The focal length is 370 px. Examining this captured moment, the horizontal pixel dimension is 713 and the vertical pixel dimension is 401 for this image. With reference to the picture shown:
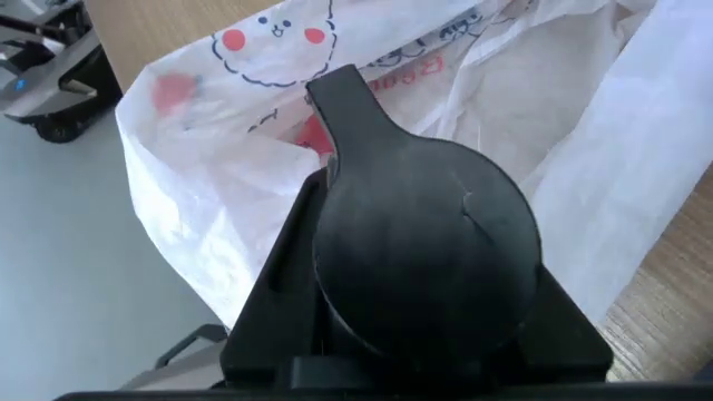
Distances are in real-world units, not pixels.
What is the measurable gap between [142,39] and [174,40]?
4.6 centimetres

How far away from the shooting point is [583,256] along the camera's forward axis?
0.416 ft

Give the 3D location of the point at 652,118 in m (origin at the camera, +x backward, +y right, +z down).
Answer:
(-0.138, 0.113, -0.030)

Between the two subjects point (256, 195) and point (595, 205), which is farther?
point (256, 195)

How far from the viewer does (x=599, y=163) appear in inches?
5.59

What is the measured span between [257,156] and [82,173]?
5.426ft

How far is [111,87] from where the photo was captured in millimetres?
1492

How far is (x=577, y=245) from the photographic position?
5.13 inches

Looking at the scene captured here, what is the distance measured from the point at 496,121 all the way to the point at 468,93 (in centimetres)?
2.8

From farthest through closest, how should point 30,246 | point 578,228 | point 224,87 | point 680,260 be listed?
point 30,246
point 224,87
point 680,260
point 578,228

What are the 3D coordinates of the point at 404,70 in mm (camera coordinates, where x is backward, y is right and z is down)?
(-251, 34, -87)

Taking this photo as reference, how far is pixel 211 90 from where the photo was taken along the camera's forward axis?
0.204 metres

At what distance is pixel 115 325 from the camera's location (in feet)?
3.640

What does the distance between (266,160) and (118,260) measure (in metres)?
1.287

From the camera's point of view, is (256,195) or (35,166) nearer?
(256,195)

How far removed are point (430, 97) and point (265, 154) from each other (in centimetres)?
11.2

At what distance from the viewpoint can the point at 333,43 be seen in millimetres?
212

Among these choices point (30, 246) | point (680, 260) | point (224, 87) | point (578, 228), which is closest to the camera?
point (578, 228)

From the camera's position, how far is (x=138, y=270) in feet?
3.864

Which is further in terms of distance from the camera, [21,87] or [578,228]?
[21,87]

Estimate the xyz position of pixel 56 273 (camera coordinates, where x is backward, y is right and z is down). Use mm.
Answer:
(-1262, -1052, 273)

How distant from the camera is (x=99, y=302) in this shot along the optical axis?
1.167 m

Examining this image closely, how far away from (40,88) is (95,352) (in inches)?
40.14
